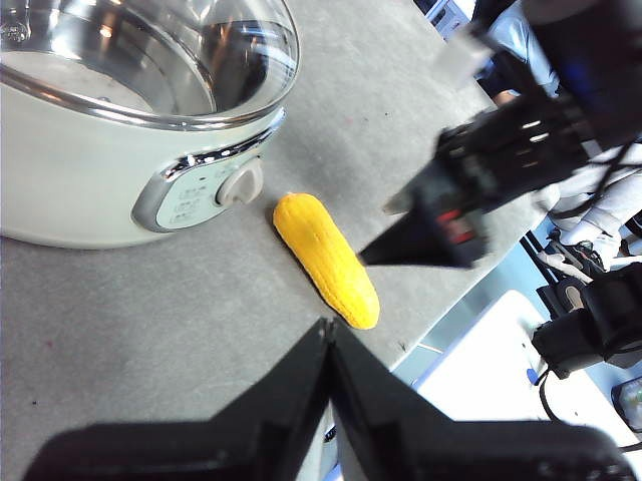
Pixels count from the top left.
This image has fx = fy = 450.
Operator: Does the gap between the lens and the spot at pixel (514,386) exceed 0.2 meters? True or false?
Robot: true
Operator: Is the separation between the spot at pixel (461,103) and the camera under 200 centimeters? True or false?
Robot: true
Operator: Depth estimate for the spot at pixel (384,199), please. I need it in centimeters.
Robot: approx. 52.3 centimeters
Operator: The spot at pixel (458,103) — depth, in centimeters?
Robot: approx. 78.6 centimeters
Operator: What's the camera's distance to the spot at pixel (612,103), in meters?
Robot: approx. 0.237 meters
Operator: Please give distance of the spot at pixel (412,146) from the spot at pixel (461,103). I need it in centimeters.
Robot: approx. 23.5 centimeters
